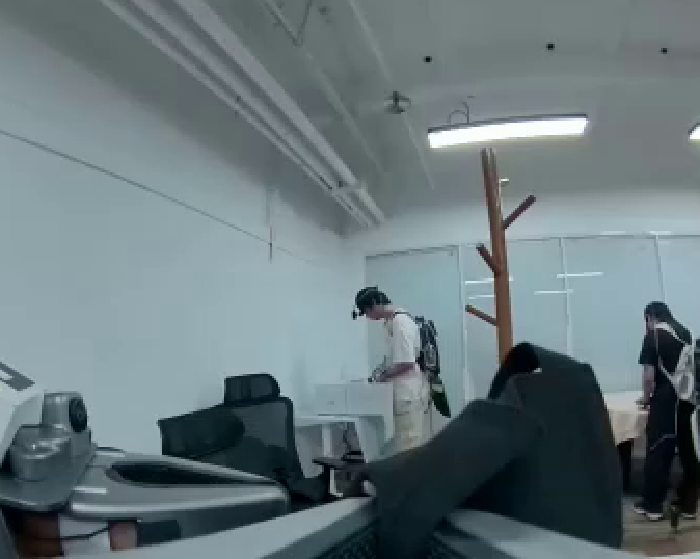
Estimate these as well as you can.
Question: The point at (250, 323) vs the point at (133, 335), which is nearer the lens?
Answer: the point at (133, 335)

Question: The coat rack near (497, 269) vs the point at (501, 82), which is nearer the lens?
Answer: the coat rack near (497, 269)

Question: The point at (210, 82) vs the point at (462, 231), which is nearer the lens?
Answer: the point at (210, 82)

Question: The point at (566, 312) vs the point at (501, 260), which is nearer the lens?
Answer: the point at (501, 260)

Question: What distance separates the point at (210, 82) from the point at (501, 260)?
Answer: around 6.1 feet

